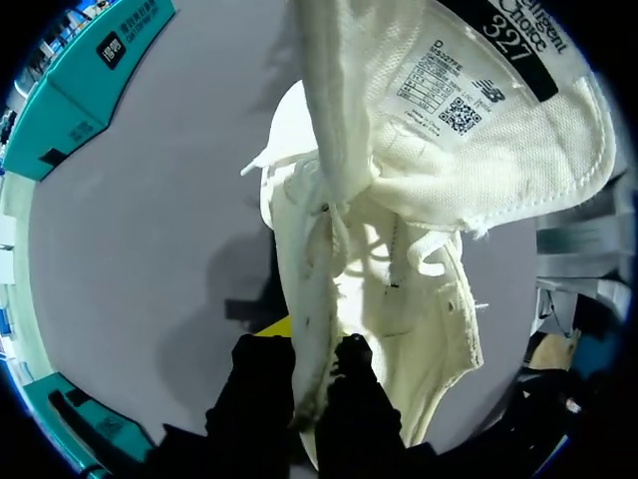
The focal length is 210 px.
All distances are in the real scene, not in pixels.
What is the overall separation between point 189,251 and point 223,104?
0.470 ft

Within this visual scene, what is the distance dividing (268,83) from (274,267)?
181 millimetres

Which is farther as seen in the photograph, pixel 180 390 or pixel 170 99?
pixel 170 99

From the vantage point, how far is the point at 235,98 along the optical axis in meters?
0.164

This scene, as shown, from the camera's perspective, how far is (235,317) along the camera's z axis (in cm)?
15.0

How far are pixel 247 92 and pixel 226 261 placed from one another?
0.164 meters

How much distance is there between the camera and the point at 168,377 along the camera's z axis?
13.7 cm

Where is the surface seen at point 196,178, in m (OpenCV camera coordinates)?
(-0.098, -0.052, 0.156)

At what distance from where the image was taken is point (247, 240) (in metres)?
0.156

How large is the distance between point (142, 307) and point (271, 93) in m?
0.239

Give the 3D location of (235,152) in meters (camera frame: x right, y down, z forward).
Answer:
(-0.065, -0.073, 0.160)

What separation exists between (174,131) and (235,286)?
163mm

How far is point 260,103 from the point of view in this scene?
166 mm

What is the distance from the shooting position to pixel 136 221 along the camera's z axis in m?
0.147

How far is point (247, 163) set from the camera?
160 millimetres

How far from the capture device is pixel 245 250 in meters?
0.155

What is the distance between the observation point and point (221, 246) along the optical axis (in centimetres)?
15.4

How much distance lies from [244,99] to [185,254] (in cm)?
15.4

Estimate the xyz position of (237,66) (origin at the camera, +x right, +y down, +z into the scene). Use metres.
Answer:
(-0.084, -0.195, 0.168)

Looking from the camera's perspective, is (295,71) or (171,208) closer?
(171,208)

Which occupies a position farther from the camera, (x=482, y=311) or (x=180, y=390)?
(x=482, y=311)
